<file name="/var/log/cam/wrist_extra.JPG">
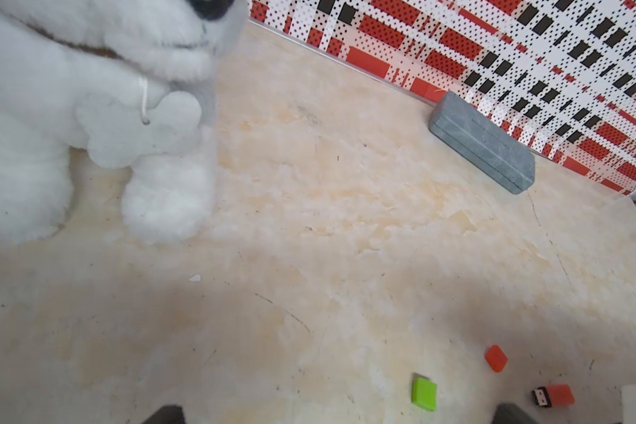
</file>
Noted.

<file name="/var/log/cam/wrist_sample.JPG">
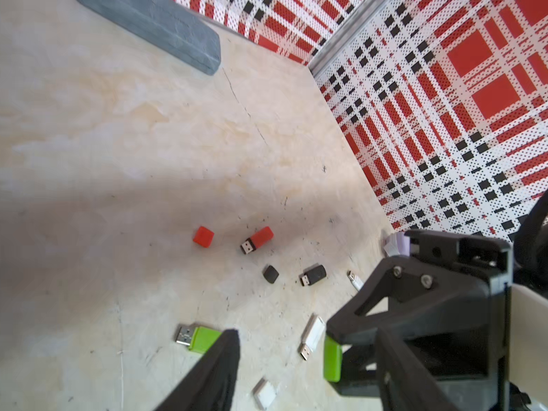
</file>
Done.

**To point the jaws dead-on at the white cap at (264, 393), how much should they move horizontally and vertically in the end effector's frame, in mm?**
left 41; down 169

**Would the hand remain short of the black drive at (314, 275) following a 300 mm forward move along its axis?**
nope

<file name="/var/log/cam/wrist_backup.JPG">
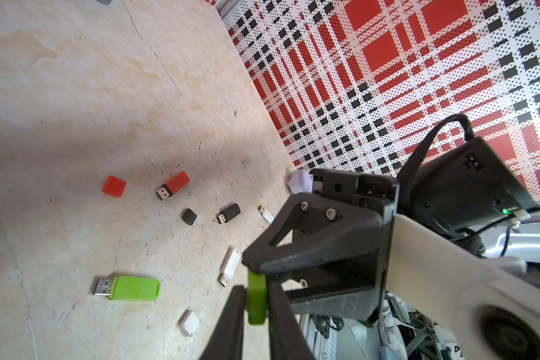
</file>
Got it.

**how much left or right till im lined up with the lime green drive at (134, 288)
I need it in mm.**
left 116

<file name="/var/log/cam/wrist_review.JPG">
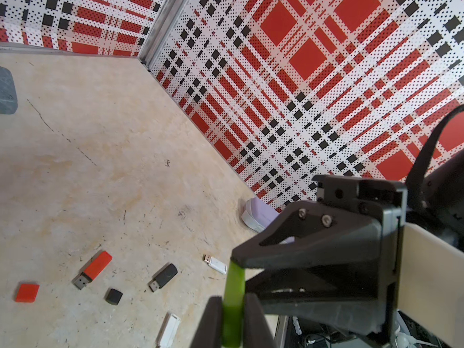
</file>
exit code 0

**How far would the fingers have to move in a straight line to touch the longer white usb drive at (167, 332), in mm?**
294

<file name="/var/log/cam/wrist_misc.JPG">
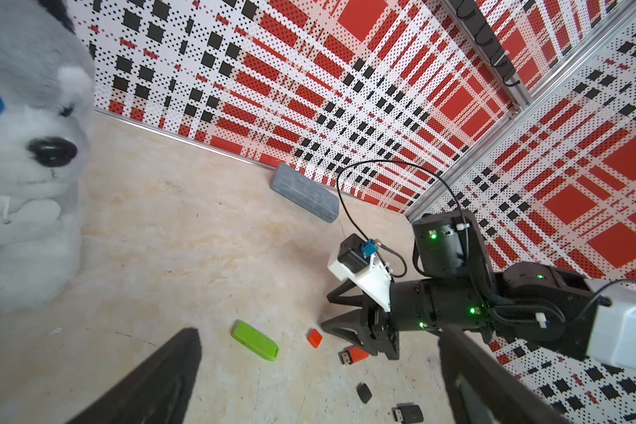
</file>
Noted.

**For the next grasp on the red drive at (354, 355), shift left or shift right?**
right

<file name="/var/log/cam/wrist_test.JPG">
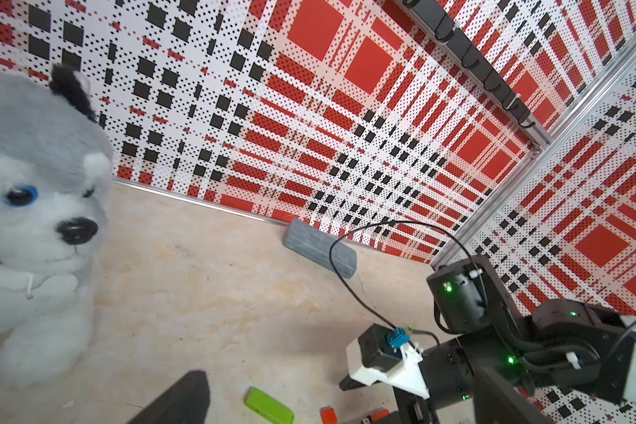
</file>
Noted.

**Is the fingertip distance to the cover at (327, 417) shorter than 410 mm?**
yep

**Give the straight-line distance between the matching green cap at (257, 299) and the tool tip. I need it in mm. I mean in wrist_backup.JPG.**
5

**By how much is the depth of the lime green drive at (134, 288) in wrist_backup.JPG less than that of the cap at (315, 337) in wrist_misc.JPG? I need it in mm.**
153

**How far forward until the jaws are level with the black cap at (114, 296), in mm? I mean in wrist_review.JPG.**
145

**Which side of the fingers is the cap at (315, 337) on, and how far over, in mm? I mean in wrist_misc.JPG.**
left 3

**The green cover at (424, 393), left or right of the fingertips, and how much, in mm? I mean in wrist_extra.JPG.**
right 67

